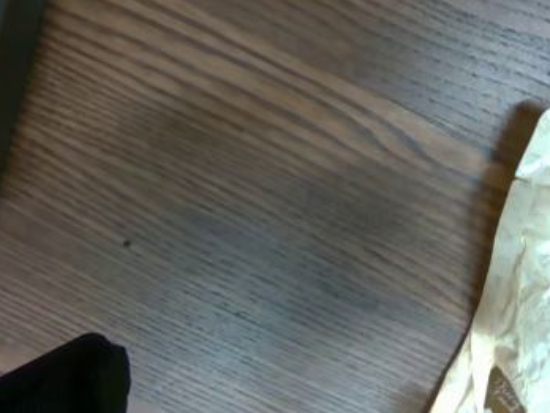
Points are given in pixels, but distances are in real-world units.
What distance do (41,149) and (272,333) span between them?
0.389ft

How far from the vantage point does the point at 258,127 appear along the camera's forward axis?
20.2 cm

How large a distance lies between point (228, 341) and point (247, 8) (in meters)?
0.14

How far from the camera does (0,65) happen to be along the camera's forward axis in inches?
7.78

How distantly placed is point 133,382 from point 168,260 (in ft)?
0.20

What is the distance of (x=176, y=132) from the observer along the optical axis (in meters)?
0.21

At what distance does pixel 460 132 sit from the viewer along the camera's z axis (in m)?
0.19

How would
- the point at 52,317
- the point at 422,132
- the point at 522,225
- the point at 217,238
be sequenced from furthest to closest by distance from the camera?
the point at 52,317, the point at 217,238, the point at 422,132, the point at 522,225

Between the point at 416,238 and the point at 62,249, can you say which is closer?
the point at 416,238

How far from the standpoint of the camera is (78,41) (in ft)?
0.68

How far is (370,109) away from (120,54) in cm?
9.7

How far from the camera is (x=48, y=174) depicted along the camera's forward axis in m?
0.22

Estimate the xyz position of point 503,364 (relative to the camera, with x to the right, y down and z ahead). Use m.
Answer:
(0.085, 0.059, 0.182)

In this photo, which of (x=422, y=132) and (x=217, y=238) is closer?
(x=422, y=132)

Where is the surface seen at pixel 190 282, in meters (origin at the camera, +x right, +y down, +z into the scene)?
(-0.034, 0.031, 0.224)

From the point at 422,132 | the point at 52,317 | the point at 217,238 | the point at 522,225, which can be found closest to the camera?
the point at 522,225

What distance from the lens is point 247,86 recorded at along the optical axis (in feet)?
0.65

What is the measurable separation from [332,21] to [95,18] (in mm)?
89

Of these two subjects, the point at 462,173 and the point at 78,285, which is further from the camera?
the point at 78,285

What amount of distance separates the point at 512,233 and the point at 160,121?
139 millimetres

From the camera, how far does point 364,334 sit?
21.5 centimetres

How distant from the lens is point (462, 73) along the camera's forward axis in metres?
0.18

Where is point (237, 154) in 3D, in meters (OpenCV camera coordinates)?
(-0.014, -0.021, 0.206)
